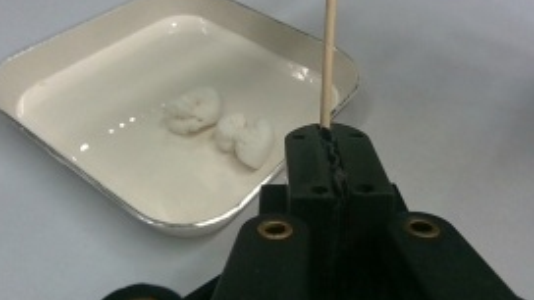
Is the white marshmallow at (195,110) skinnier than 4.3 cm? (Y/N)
Y
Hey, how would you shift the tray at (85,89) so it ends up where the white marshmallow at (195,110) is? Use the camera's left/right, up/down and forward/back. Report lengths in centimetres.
Right by 6.5 cm, down by 1.4 cm and back by 2.2 cm
